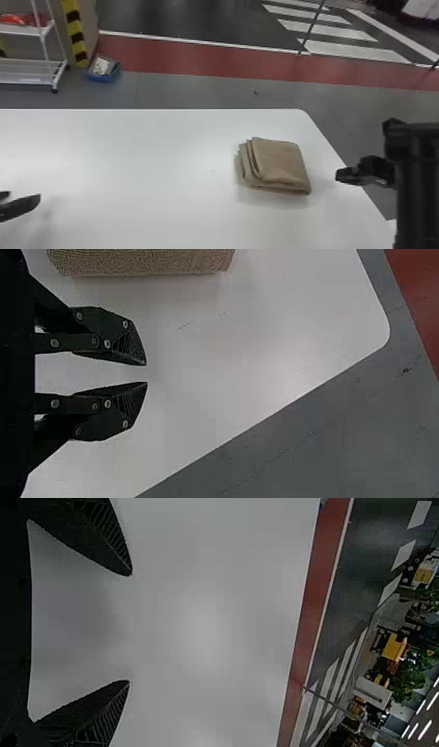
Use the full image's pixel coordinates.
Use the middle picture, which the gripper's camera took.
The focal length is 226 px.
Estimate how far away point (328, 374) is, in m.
0.312
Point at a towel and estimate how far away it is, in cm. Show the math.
Position in the image: (142, 260)
Opposite edges: (53, 263), (230, 263)
Apparent size = 230 − 53 = 177 px
Real size ≈ 16.9 cm
Distance from the camera = focal length × real size / apparent size = 226 × 16.9 / 177 = 21.6 cm
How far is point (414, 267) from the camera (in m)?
1.767
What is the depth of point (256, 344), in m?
0.281
